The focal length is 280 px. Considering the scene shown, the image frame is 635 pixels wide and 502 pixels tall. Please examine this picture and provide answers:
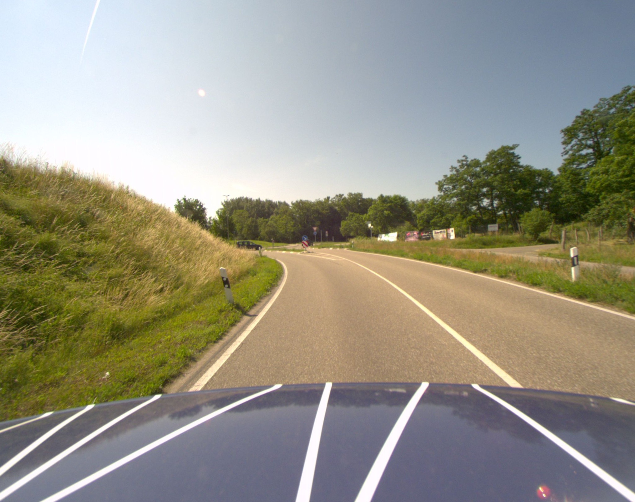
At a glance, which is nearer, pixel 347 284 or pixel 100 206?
pixel 347 284

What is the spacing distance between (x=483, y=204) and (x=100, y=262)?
8589 cm

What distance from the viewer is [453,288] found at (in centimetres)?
801

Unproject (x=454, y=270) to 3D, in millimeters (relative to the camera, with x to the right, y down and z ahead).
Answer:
(5726, 796, 11561)

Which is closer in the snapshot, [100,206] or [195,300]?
[195,300]

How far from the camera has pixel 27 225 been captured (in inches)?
309

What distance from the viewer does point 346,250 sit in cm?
3136

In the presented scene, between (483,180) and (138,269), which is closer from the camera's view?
(138,269)

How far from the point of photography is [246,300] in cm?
777

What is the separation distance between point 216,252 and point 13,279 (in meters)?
11.5

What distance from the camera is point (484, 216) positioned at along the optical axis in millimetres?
75171

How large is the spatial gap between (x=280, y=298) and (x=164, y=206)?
49.7ft

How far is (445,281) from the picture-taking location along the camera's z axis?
30.6 ft

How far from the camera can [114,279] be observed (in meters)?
7.38

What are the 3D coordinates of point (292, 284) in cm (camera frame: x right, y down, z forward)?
(-86, 123, 1067)

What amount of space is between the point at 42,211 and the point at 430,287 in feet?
36.6

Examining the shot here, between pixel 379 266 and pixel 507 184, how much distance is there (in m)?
61.7

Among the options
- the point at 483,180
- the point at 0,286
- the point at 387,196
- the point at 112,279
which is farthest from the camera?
the point at 483,180

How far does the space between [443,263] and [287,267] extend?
8709 millimetres

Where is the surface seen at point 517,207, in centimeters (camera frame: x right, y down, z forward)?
(4183, -909, 5698)

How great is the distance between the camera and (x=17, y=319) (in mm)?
4833

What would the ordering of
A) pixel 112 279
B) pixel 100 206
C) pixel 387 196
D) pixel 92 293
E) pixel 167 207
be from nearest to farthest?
pixel 92 293
pixel 112 279
pixel 100 206
pixel 167 207
pixel 387 196

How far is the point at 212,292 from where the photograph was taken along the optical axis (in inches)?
374
